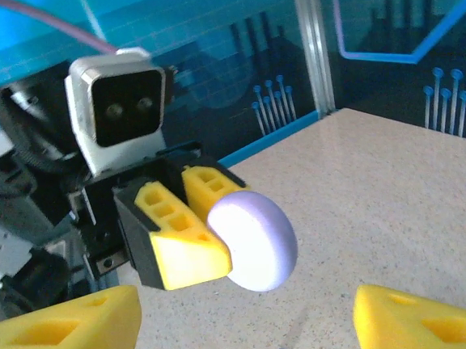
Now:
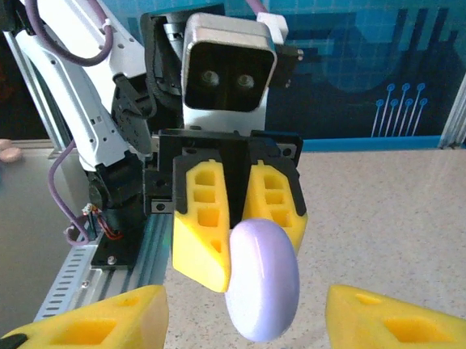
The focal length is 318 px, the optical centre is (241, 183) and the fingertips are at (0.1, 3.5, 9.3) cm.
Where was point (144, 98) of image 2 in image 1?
[14, 176]
